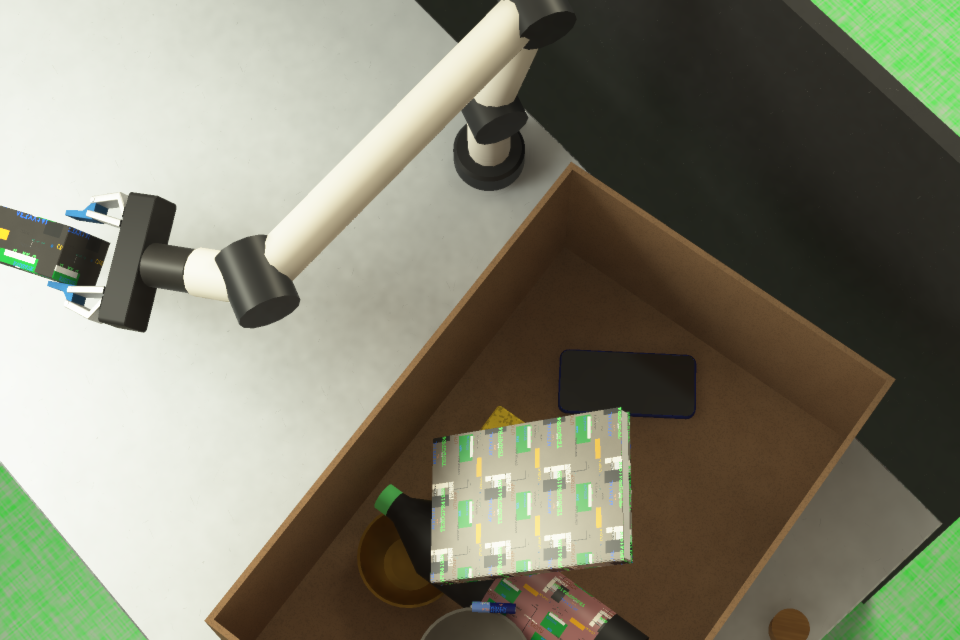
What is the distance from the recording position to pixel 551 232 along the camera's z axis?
1932 millimetres

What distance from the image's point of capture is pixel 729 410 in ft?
6.471

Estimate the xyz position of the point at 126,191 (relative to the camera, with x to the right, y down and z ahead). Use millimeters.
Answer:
(-417, -152, 2070)

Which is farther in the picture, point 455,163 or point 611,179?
point 611,179

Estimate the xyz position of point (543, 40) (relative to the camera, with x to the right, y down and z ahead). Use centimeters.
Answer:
(6.4, -28.3, 177.7)

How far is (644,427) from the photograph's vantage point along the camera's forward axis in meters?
1.966

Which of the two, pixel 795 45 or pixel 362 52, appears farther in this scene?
pixel 362 52

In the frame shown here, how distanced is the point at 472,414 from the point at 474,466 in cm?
20.7

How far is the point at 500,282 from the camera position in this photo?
186.5 centimetres

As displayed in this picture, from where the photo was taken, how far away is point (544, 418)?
6.465ft

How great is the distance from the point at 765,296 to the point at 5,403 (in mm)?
858

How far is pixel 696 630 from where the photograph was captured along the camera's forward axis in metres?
1.890

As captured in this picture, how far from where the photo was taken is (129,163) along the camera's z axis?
2.082 m

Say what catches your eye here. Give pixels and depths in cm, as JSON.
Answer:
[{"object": "box", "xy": [50, 248], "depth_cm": 179.0}, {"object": "battery", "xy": [494, 607], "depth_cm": 175.3}]

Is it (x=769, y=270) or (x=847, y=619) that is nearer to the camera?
(x=769, y=270)

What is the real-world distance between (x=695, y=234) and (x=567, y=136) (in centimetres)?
25.4

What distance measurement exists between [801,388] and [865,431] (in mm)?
398

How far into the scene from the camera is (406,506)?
1.828m
